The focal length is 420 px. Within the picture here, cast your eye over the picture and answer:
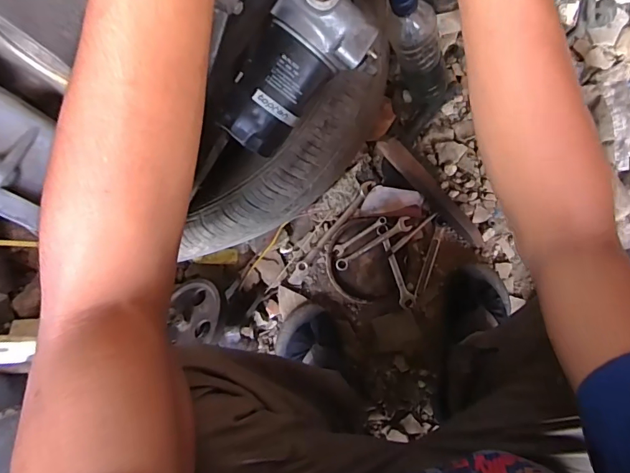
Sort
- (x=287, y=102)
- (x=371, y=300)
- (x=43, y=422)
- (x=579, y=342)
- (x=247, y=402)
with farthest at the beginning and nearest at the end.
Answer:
(x=371, y=300)
(x=287, y=102)
(x=247, y=402)
(x=579, y=342)
(x=43, y=422)

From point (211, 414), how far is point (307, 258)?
16.19 inches

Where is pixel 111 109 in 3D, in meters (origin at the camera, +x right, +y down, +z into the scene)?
(-0.099, -0.062, 0.221)

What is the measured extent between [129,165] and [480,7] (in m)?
0.227

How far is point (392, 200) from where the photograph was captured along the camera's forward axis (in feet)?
2.239

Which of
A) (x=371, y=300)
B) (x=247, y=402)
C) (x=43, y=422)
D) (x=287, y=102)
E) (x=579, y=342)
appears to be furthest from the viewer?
(x=371, y=300)

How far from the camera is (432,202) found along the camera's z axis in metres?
0.674

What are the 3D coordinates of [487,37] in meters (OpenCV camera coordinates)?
(0.111, -0.128, 0.263)

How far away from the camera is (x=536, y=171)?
279mm

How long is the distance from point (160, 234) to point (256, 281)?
16.53 inches

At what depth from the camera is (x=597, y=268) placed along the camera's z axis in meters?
0.265

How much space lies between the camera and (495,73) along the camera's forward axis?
27.1 centimetres

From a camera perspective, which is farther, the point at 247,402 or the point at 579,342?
the point at 247,402

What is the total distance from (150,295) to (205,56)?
5.55 inches

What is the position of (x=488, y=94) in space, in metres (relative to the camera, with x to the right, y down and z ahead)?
(0.119, -0.098, 0.281)

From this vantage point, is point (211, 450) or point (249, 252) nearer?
point (211, 450)

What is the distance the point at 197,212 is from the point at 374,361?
1.163 ft

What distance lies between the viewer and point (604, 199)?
27.3 cm

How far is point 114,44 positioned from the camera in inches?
8.37

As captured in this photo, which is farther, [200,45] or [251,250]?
[251,250]

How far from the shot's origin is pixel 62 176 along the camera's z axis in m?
0.229

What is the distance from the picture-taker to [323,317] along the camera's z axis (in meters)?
0.654

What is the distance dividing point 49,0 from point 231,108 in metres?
0.179
